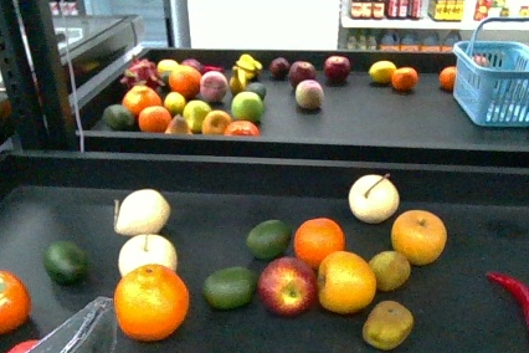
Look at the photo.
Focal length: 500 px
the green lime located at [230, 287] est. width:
0.074 m
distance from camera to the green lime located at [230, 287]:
0.696 m
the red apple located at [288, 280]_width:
0.084 m
